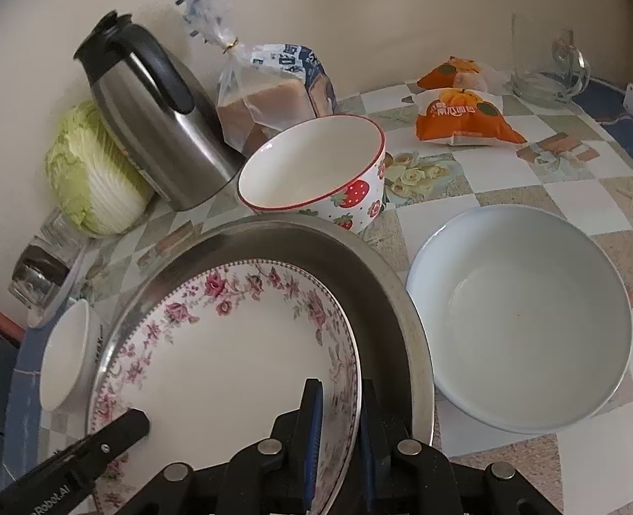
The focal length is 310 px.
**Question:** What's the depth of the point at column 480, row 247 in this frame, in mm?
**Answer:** 147 millimeters

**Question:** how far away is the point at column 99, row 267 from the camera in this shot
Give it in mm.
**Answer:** 395 millimeters

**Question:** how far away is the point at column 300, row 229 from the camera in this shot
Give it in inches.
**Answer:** 6.7 inches

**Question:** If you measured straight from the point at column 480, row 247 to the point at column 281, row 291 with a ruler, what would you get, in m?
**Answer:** 0.110 meters

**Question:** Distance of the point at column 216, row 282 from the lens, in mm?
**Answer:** 188 millimeters

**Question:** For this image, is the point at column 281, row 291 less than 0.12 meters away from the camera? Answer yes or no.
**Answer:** No

